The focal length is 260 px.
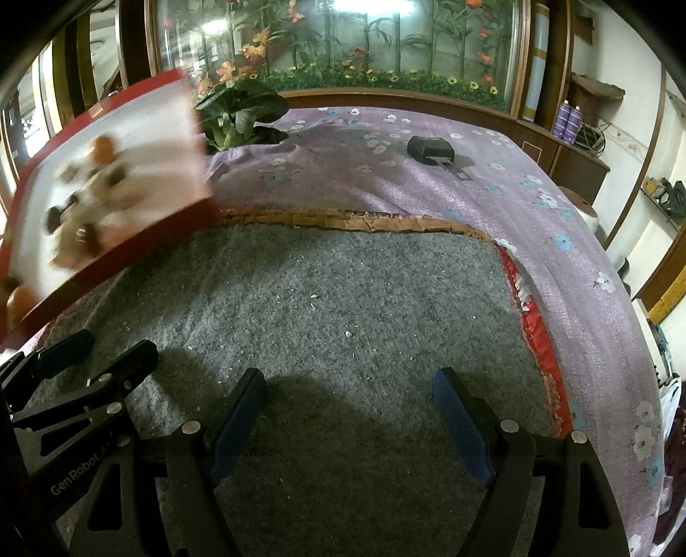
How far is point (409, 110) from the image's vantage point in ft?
3.05

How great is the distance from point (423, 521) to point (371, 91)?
1299 mm

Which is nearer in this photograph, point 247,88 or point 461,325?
point 461,325

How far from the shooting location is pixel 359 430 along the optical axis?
104 mm

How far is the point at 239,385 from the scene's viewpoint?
9.4 centimetres

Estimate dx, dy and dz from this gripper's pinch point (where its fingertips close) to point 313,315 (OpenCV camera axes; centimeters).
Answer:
(-1.8, -3.0, 1.2)

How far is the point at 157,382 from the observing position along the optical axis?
113 millimetres

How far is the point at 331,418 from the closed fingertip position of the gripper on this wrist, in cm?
2.7

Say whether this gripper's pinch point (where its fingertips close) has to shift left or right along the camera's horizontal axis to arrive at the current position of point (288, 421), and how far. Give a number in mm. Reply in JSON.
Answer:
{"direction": "left", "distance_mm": 26}

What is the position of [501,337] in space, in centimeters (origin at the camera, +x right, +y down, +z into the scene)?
(8.5, 1.8, 12.6)

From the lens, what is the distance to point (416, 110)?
3.041 feet

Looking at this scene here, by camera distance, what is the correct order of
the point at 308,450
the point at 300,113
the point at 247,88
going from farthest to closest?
the point at 300,113, the point at 247,88, the point at 308,450

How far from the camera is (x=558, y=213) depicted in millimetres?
217

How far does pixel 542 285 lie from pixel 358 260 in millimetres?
138

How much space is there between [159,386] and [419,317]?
0.485ft

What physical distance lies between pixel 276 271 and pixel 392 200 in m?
0.12

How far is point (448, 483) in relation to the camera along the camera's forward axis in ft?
0.28

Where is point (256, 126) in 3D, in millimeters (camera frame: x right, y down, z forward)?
(-138, -273, 322)

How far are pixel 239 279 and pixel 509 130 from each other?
1.42m

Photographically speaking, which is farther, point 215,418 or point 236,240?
point 236,240

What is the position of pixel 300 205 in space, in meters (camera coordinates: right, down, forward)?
(-0.037, -0.080, 0.202)

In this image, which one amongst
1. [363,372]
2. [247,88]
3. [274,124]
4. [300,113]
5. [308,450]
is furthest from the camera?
[300,113]

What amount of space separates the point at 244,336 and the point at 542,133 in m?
1.44

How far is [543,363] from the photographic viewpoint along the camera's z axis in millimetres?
114

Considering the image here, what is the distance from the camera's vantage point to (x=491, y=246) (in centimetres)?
15.8

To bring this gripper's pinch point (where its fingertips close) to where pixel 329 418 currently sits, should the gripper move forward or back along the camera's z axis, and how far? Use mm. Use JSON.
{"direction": "back", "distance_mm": 22}

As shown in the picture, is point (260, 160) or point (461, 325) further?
point (260, 160)
